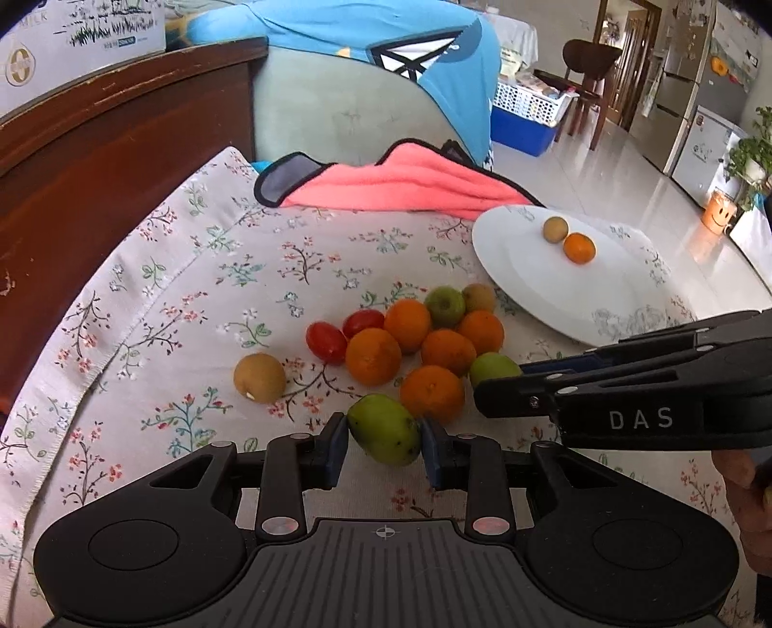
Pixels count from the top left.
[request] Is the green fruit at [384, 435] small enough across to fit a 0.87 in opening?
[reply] no
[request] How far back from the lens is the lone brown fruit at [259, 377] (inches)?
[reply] 7.0 in
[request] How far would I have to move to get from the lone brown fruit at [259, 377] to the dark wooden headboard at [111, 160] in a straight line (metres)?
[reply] 0.221 m
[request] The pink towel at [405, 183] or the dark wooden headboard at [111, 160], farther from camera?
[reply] the pink towel
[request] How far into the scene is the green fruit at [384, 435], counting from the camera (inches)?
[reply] 5.4 in
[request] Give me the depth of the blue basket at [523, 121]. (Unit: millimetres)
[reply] 1446 mm
